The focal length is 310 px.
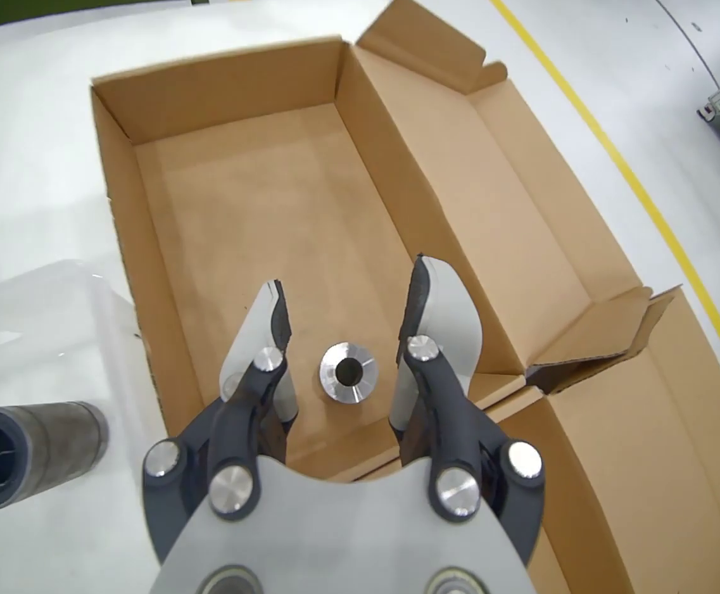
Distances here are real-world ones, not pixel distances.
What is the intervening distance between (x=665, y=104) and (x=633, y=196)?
0.852 m

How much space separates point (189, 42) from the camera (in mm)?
300

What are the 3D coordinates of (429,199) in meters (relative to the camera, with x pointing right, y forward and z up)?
(0.052, 0.227, 0.075)

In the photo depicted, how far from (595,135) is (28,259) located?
70.65 inches

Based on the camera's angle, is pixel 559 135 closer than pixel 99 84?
No

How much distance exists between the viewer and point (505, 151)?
1.165 feet

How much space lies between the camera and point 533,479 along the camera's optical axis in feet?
0.219

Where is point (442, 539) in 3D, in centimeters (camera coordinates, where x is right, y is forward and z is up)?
(1.5, 5.3, -4.3)

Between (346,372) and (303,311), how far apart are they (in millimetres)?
73

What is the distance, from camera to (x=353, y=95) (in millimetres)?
269

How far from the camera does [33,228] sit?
0.755ft

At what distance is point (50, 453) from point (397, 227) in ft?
0.910

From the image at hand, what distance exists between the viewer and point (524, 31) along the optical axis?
137.2 centimetres

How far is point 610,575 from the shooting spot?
0.621ft

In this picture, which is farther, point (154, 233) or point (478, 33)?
point (478, 33)

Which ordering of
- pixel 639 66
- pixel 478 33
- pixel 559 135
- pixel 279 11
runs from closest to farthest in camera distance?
pixel 279 11, pixel 559 135, pixel 478 33, pixel 639 66

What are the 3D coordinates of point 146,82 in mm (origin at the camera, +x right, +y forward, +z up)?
(-166, 214, 166)

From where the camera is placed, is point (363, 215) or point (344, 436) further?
point (363, 215)

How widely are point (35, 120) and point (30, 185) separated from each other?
2.94 inches

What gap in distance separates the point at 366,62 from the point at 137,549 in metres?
0.412

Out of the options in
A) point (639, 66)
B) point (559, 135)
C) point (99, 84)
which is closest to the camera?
point (99, 84)

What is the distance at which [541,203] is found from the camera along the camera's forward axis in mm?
342

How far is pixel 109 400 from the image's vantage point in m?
0.212
